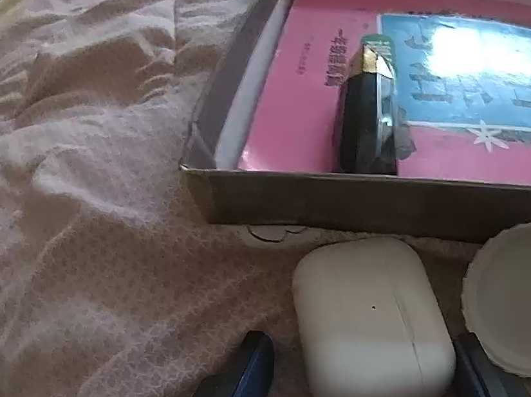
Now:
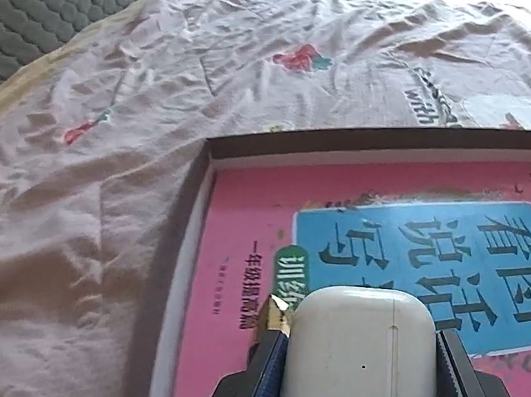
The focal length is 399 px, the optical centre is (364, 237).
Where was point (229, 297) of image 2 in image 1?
[314, 63]
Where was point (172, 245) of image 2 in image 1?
[259, 16]
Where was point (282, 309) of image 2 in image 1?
[376, 60]
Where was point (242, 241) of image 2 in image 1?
[327, 28]
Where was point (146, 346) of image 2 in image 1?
[228, 80]
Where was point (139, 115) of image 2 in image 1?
out of view
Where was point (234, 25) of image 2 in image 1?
out of view
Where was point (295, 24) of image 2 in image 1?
out of view
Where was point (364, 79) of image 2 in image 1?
out of view
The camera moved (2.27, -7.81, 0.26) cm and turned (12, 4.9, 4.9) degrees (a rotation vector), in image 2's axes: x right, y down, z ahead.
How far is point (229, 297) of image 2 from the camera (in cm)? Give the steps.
Match in image 1: (314, 63)
Lens distortion: too large to triangulate
Estimated depth ~ 20.3 cm
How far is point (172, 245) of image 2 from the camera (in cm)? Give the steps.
Match in image 1: (259, 16)
Lens distortion: too large to triangulate
Estimated depth ~ 20.0 cm
